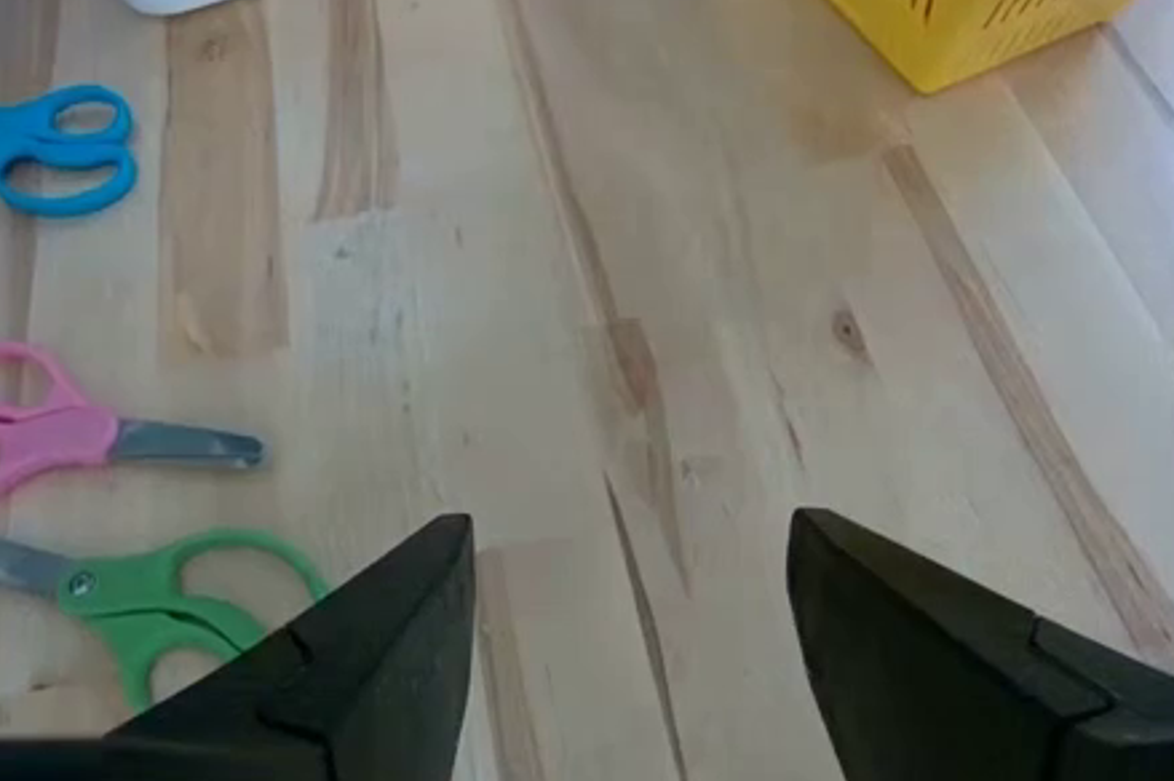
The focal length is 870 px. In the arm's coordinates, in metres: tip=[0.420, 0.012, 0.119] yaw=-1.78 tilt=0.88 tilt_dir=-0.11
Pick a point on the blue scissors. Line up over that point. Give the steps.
Blue scissors: at (4, 135)
Where the gripper would land: (665, 729)
Error right in the image ≈ -0.232 m
Error up in the image ≈ 0.204 m
Image right, in the arm's axes = (cos(yaw), sin(yaw)) = (cos(-1.78), sin(-1.78)) = (-0.208, -0.978)
Image up, in the arm's axes = (-sin(yaw), cos(yaw)) = (0.978, -0.208)
Move = error right · image right + error up · image up = -0.232 · (-0.208, -0.978) + 0.204 · (0.978, -0.208) = (0.248, 0.184) m
Target = tip + move = (0.420, 0.012) + (0.248, 0.184) = (0.668, 0.196) m
Distance to move = √(0.248² + 0.184²) = 0.309 m
Lined up already (within 0.02 m)? 0.309 ≥ 0.02, so no
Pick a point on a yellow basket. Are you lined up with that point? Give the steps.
Yellow basket: at (950, 25)
Where the gripper would land: (665, 729)
Error right in the image ≈ 0.102 m
Error up in the image ≈ 0.208 m
Image right, in the arm's axes = (cos(yaw), sin(yaw)) = (cos(-1.78), sin(-1.78)) = (-0.208, -0.978)
Image up, in the arm's axes = (-sin(yaw), cos(yaw)) = (0.978, -0.208)
Move = error right · image right + error up · image up = 0.102 · (-0.208, -0.978) + 0.208 · (0.978, -0.208) = (0.182, -0.143) m
Target = tip + move = (0.420, 0.012) + (0.182, -0.143) = (0.602, -0.131) m
Distance to move = √(0.182² + (-0.143)²) = 0.231 m
Lined up (within 0.02 m)? 0.231 ≥ 0.02, so no
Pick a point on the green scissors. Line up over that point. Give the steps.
Green scissors: at (119, 592)
Where the gripper would land: (665, 729)
Error right in the image ≈ -0.147 m
Error up in the image ≈ 0.034 m
Image right, in the arm's axes = (cos(yaw), sin(yaw)) = (cos(-1.78), sin(-1.78)) = (-0.208, -0.978)
Image up, in the arm's axes = (-sin(yaw), cos(yaw)) = (0.978, -0.208)
Move = error right · image right + error up · image up = -0.147 · (-0.208, -0.978) + 0.034 · (0.978, -0.208) = (0.064, 0.137) m
Target = tip + move = (0.420, 0.012) + (0.064, 0.137) = (0.484, 0.149) m
Distance to move = √(0.064² + 0.137²) = 0.151 m
Lined up already (within 0.02 m)? 0.151 ≥ 0.02, so no
